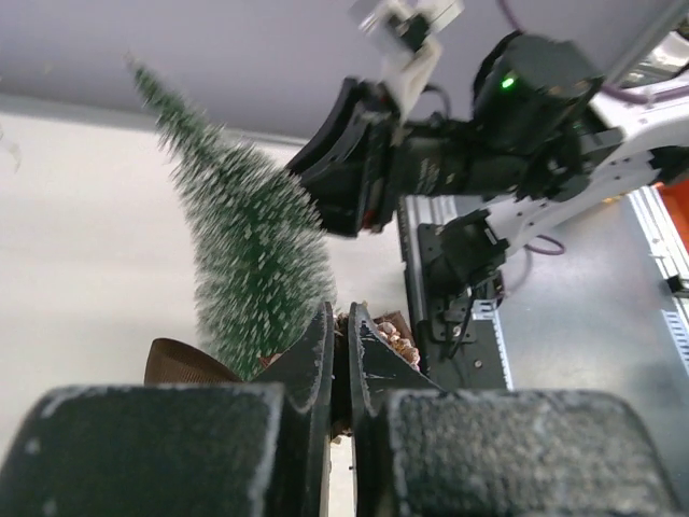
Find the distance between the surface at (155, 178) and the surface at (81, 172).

around 100 millimeters

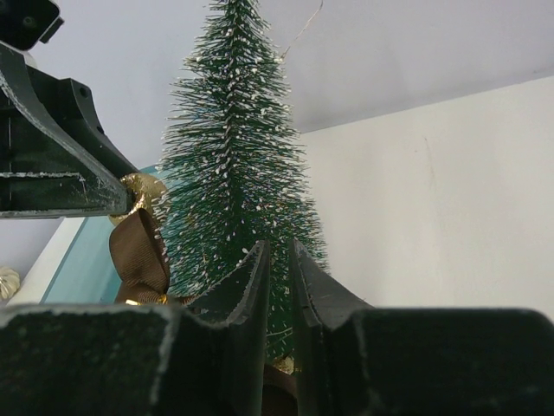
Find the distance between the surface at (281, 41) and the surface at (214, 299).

around 595 millimeters

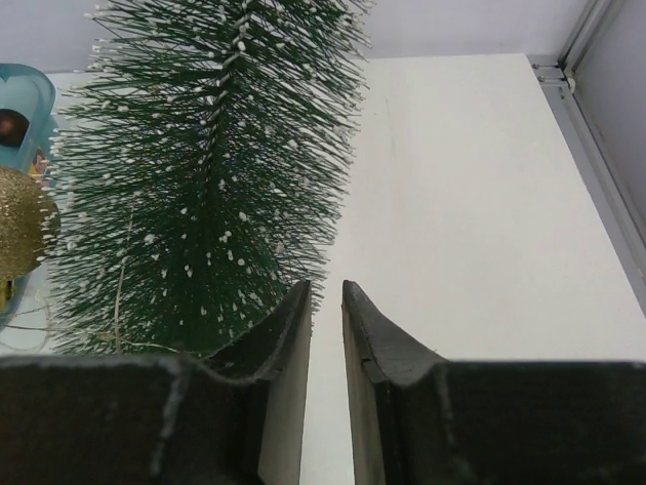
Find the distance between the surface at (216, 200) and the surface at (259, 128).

around 30 millimeters

